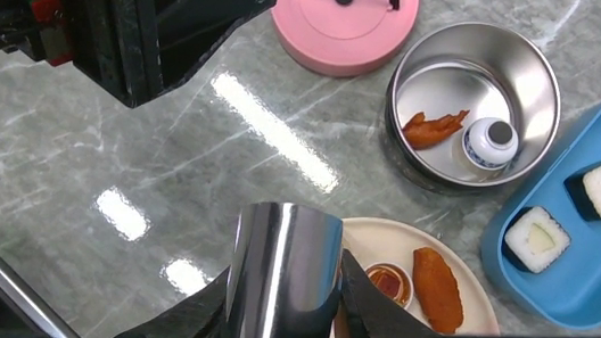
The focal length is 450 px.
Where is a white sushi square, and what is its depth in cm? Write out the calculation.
Position in the image: (536, 238)
Endpoints: (519, 220), (556, 260)
Size in pixels = √((556 - 519)² + (260 - 220)²) = 54 px
Physical size ≈ 4.1 cm
Depth = focal length · physical size / size in pixels = 450 · 4.1 / 54 = 34.2 cm
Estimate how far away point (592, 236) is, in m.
0.36
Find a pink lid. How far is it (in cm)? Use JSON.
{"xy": [344, 14], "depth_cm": 36.2}
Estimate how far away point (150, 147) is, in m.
0.37
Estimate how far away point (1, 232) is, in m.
0.36
